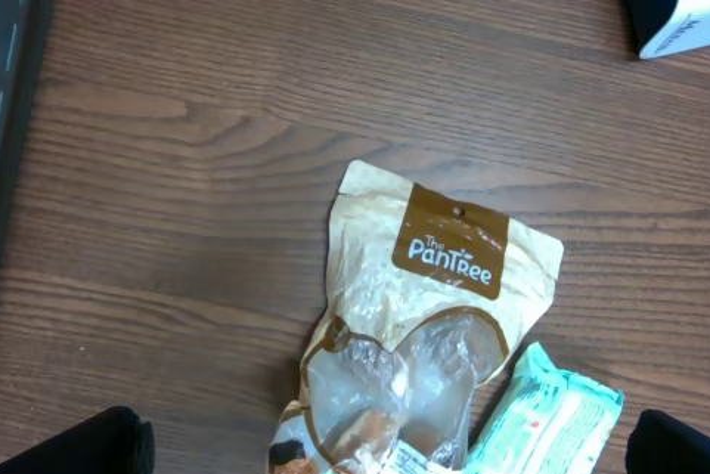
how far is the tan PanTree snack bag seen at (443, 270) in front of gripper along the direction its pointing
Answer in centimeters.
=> Approx. 18.5 centimeters.
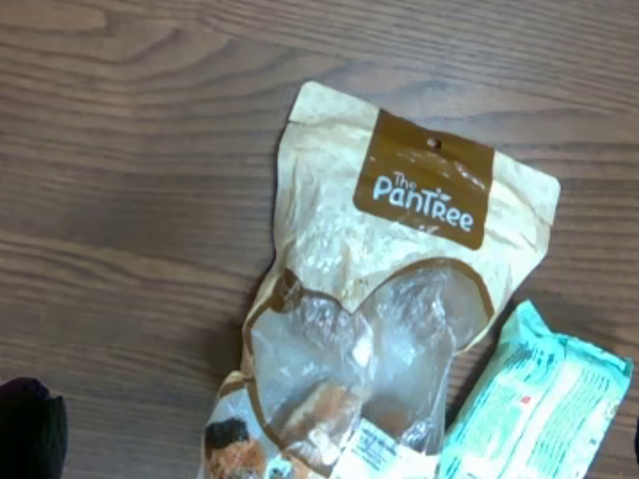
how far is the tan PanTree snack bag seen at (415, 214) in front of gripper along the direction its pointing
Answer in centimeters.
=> Approx. 18.5 centimeters.
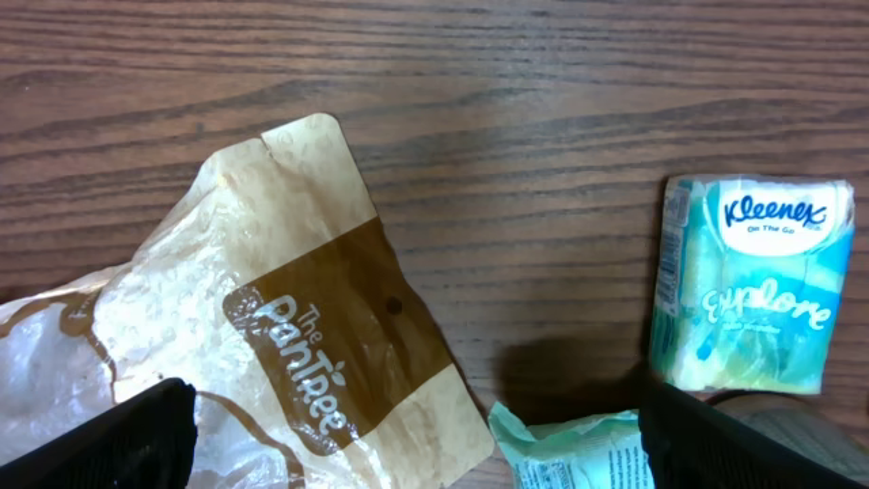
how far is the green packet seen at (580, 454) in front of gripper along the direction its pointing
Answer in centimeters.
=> Approx. 3.9 centimeters.
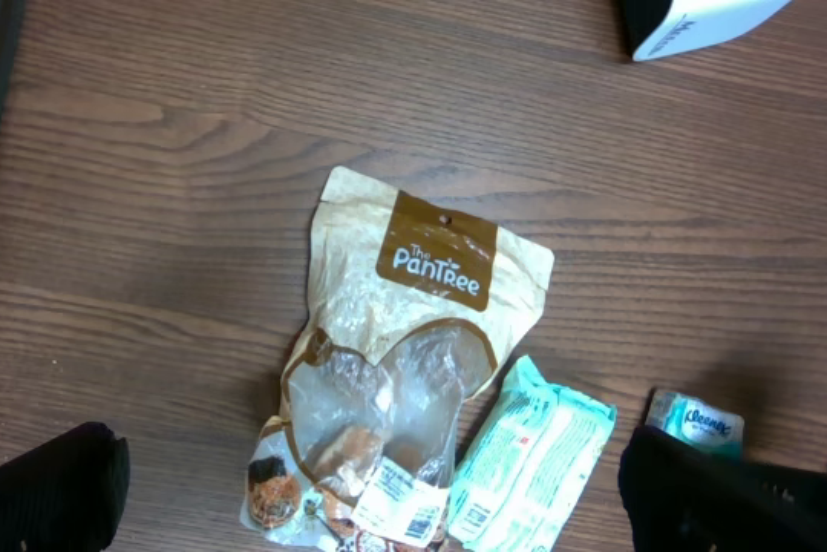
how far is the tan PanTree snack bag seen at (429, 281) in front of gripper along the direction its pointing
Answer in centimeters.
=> Approx. 18.5 centimeters.
